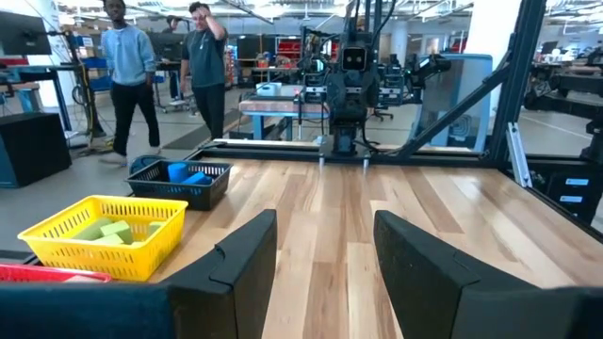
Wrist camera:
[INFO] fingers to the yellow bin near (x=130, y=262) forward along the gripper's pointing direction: 182 millimetres
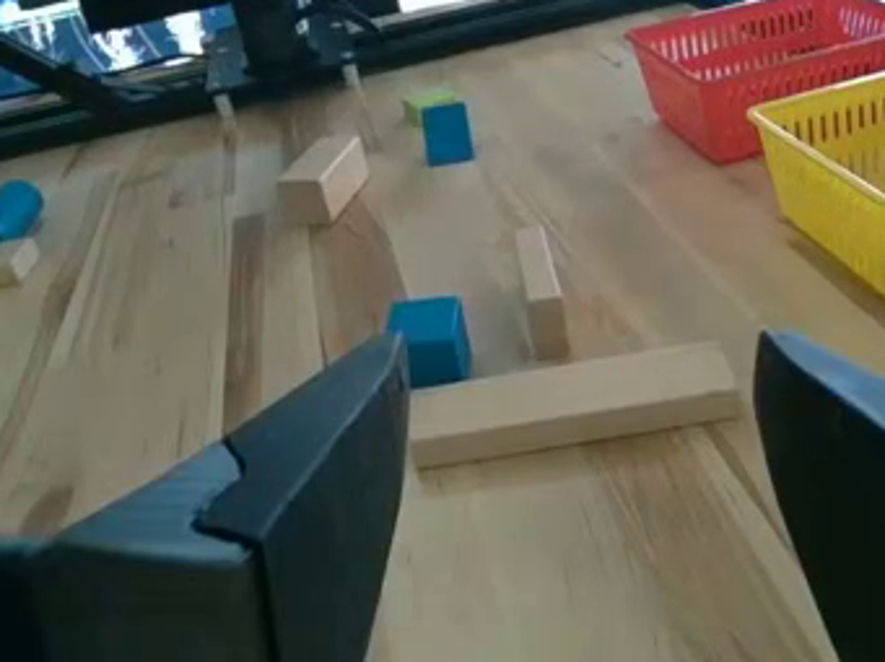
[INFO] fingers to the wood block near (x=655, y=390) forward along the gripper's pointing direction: 172 millimetres
